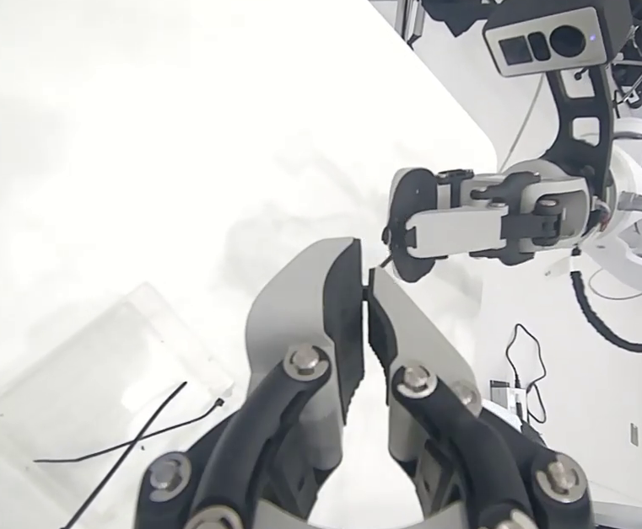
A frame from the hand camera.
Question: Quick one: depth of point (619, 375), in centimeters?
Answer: 226.0 cm

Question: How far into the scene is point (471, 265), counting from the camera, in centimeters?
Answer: 46.0 cm

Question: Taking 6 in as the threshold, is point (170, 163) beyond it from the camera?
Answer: yes

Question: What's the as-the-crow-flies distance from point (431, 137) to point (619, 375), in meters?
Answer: 2.605 m

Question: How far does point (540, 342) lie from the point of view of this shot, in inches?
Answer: 72.1 in

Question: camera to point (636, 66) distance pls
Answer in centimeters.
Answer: 293.7 cm

